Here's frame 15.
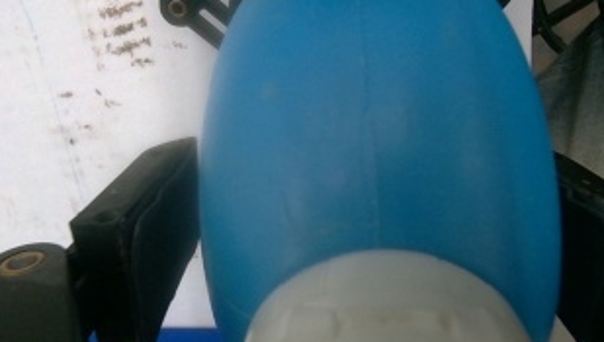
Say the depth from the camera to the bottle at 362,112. 6.5 centimetres
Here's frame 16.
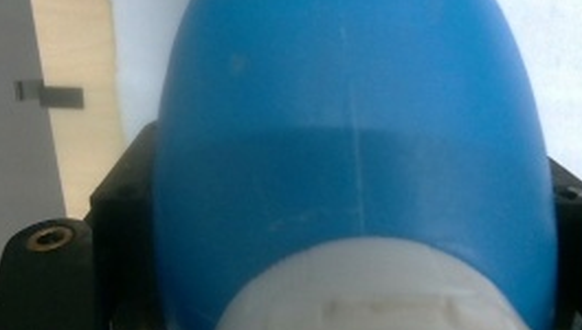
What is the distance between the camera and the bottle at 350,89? 6.8 centimetres
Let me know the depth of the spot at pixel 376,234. 6.3 centimetres
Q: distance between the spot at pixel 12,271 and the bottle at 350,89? 5.4 centimetres
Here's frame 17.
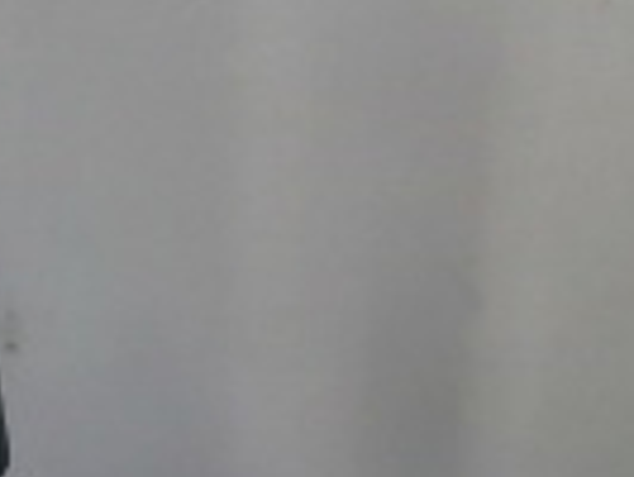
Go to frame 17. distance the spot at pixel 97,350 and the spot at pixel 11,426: 2.9 centimetres
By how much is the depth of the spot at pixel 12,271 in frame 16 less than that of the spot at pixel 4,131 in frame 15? 22.5 centimetres
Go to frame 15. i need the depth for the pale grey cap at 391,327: 5.2 centimetres
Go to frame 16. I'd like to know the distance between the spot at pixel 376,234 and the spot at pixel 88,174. 47.2 centimetres
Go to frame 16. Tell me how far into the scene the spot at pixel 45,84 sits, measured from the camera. 45.4 centimetres
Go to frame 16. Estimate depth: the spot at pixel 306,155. 6.6 centimetres
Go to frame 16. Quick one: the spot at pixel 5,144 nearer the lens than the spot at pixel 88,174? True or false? false
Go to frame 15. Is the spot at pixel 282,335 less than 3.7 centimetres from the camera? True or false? false
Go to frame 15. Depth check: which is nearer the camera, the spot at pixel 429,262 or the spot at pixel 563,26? the spot at pixel 429,262
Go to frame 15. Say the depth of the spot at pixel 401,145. 6.5 centimetres
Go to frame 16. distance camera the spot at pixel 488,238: 6.8 centimetres
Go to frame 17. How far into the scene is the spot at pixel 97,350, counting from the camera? 24.4 centimetres
